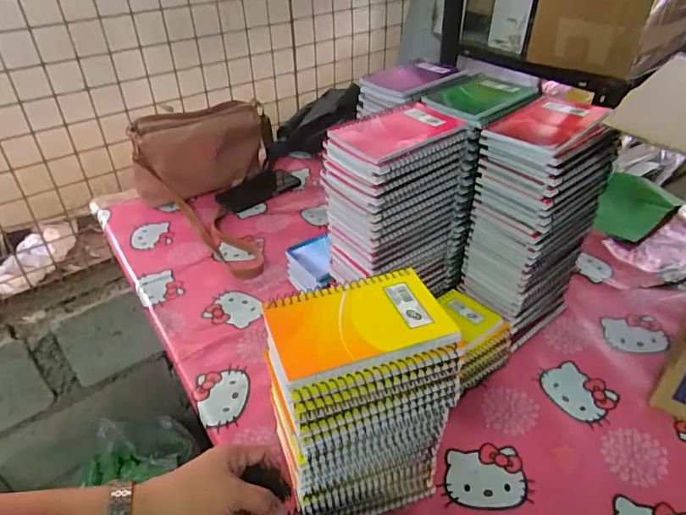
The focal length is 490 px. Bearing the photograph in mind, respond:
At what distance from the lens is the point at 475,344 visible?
1.892 feet

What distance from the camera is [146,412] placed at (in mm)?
1158

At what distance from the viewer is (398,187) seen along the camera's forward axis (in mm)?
493

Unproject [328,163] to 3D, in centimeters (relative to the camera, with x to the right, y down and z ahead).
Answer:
(-1.6, -10.0, 51.9)

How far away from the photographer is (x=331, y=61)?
1.161 meters

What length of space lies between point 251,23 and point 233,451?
867 mm

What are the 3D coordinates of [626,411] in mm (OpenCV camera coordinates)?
(327, 177, 562)

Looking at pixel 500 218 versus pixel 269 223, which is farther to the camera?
pixel 269 223

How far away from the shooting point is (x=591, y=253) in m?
0.800

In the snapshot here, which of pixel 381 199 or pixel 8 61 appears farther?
pixel 8 61

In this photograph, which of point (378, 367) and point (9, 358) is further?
point (9, 358)

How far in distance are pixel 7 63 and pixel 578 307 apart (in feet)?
3.148

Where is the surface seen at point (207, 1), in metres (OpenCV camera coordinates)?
(-0.257, -0.487, 0.925)

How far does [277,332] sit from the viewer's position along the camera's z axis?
0.365 m

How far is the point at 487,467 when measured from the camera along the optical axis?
1.668ft

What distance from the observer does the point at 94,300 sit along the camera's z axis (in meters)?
1.042

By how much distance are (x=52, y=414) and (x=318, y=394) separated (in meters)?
0.982

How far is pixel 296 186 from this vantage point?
1.007 meters

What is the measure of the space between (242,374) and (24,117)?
613mm

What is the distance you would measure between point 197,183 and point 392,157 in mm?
560

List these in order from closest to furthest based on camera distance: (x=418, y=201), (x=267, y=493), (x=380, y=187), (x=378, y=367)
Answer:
(x=378, y=367), (x=267, y=493), (x=380, y=187), (x=418, y=201)

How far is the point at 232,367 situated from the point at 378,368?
0.334 m

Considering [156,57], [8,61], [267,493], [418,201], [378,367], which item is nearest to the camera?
[378,367]
